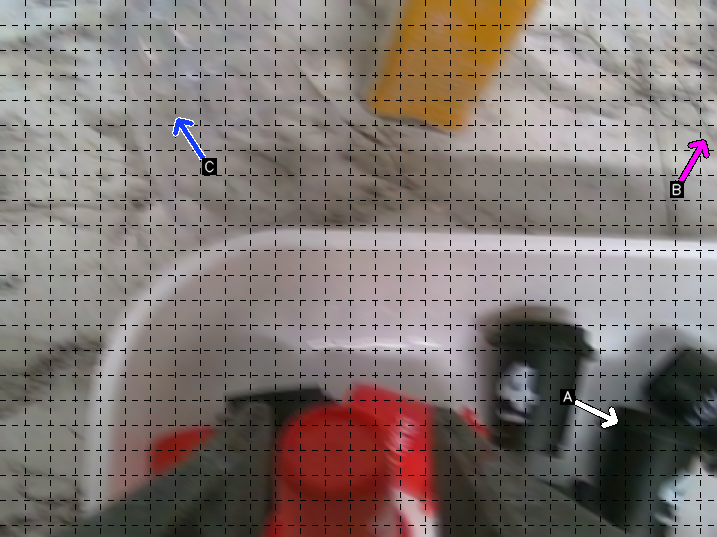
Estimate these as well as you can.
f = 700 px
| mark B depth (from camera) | 0.31 m |
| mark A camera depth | 0.23 m |
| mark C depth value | 0.25 m |
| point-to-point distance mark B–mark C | 0.22 m |
